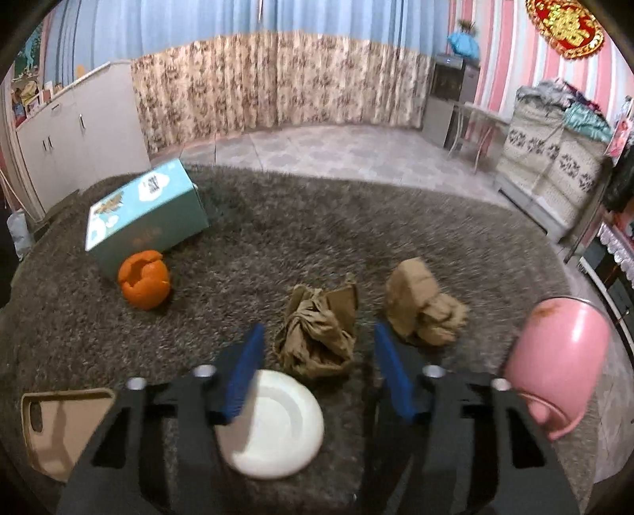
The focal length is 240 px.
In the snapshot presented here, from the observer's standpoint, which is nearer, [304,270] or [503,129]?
[304,270]

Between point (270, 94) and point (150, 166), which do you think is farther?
point (270, 94)

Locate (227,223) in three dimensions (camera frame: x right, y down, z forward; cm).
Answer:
(-8.0, -3.3, 20.6)

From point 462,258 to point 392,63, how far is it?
257.0cm

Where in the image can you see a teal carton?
[147, 206]

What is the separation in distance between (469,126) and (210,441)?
9.024 feet

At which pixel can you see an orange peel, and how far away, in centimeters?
(145, 283), 13.6 centimeters

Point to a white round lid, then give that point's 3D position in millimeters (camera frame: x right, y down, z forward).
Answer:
[277,424], at (-19, 78, 96)

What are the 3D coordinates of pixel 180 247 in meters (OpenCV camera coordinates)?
(-0.120, -0.011, 0.190)

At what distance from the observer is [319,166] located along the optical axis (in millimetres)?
1477

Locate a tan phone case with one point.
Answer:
(60, 420)

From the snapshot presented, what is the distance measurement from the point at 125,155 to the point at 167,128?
0.645 meters

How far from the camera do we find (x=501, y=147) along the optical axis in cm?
156.9

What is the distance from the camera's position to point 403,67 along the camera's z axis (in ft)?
5.863

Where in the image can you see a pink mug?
(555, 365)

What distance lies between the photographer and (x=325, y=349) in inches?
4.47

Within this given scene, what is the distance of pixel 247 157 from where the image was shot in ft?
5.146

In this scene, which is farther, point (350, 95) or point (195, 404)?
point (350, 95)

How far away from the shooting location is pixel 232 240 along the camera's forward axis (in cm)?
19.5

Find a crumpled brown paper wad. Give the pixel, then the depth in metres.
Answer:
(317, 333), 0.105 metres

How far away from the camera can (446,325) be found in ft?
0.415

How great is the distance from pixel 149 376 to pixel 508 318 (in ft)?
0.875

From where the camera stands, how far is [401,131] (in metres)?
2.279
